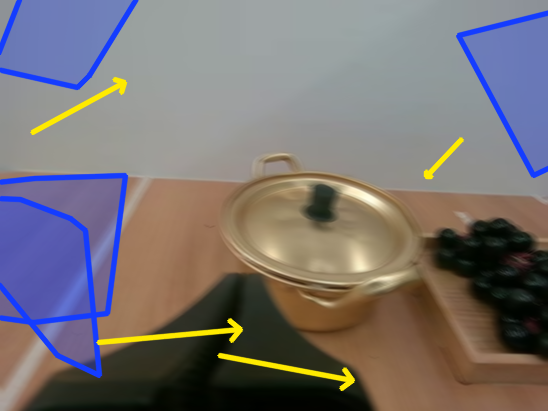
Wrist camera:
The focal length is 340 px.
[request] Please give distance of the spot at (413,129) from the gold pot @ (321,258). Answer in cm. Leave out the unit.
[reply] 30.1
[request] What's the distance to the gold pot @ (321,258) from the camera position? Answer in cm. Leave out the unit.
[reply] 25.0
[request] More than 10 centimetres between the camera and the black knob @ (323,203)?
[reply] Yes.
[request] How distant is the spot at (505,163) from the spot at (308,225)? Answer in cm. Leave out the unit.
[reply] 39.4
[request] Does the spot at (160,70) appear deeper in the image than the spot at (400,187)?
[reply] No.
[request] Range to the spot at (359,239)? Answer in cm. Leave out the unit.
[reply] 27.1
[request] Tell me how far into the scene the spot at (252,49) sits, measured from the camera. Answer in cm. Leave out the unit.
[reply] 40.3
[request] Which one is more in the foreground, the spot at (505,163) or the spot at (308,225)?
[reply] spot at (308,225)
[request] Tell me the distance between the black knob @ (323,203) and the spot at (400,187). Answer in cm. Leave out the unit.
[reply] 28.2
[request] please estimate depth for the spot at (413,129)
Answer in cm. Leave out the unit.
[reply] 46.5
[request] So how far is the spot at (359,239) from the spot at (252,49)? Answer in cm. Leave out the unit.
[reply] 27.0
